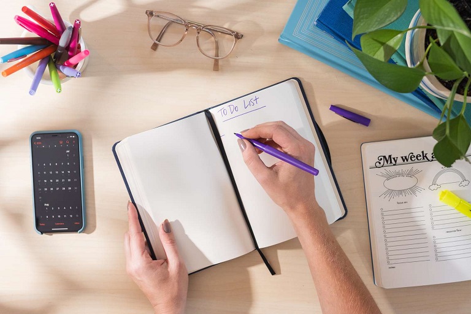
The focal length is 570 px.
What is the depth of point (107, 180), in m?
0.832
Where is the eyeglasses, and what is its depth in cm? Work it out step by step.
Location: (179, 28)
Opposite edges: (148, 23), (233, 46)
Apparent size = sqrt((233 - 148)^2 + (46 - 23)^2) = 88 px
Actual size: about 12.8 cm
Distance from the camera = focal length * actual size / apparent size = 570 * 12.8 / 88 = 82.9 cm
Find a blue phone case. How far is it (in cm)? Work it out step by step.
Location: (81, 172)
Opposite edges: (55, 130), (77, 232)
Apparent size = sqrt((77 - 55)^2 + (232 - 130)^2) = 104 px
Actual size: about 15.0 cm
Distance from the camera = focal length * actual size / apparent size = 570 * 15.0 / 104 = 82.2 cm
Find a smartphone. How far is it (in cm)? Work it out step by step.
Location: (57, 181)
Opposite edges: (55, 131), (60, 232)
Apparent size = sqrt((60 - 55)^2 + (232 - 131)^2) = 101 px
Actual size: about 14.5 cm
Distance from the camera = focal length * actual size / apparent size = 570 * 14.5 / 101 = 81.8 cm
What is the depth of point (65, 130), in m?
0.824
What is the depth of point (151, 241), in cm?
82.0
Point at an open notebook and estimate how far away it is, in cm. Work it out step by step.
Location: (218, 178)
Opposite edges: (138, 207), (319, 141)
Apparent size = sqrt((319 - 138)^2 + (207 - 141)^2) = 193 px
Actual size: about 27.0 cm
Distance from the camera = focal length * actual size / apparent size = 570 * 27.0 / 193 = 79.7 cm
